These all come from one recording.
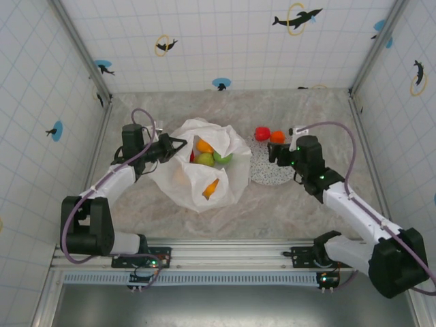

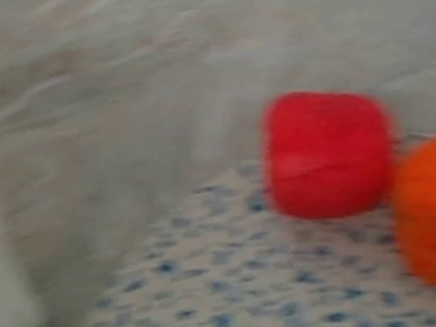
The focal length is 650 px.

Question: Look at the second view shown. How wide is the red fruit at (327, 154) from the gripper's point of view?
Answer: 5.5 centimetres

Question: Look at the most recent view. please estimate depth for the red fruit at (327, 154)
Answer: 26.7 centimetres

